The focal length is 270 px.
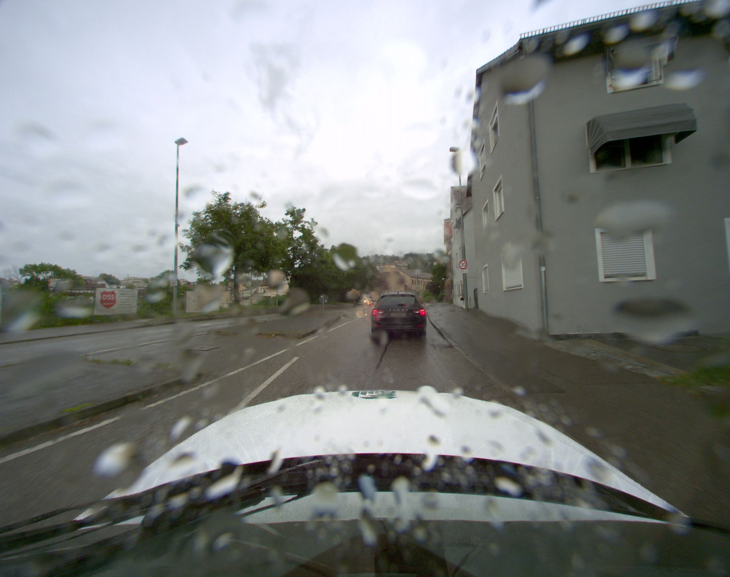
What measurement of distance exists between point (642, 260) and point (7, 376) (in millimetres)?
12788

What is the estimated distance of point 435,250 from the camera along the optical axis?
1685 centimetres

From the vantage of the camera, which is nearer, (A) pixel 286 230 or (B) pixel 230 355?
(B) pixel 230 355

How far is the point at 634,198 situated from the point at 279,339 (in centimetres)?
1012

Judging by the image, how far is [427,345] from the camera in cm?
738

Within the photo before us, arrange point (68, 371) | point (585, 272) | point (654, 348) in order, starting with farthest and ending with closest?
1. point (585, 272)
2. point (654, 348)
3. point (68, 371)

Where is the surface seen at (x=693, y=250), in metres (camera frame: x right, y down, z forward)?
(7.60, -0.85, 6.42)

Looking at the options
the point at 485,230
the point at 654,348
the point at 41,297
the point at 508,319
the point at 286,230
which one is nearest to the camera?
the point at 654,348

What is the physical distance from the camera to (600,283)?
679cm

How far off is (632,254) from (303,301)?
26.8 m

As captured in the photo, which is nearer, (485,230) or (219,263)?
(485,230)

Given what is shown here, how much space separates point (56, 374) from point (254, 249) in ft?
46.1

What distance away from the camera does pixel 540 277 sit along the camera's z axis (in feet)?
23.2

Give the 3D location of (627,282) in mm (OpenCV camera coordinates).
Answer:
(6280, -105, 6663)

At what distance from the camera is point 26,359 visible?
5513 millimetres

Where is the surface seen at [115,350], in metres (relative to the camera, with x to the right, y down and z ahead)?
(-6.37, 1.56, 6.83)

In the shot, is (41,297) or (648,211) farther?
(41,297)

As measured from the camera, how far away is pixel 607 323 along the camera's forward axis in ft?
22.0

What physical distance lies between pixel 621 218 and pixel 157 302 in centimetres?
3434

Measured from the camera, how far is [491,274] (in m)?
12.1

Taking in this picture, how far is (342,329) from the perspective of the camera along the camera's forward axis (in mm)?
10635

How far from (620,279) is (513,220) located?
317cm

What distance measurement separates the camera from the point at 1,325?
11180 millimetres
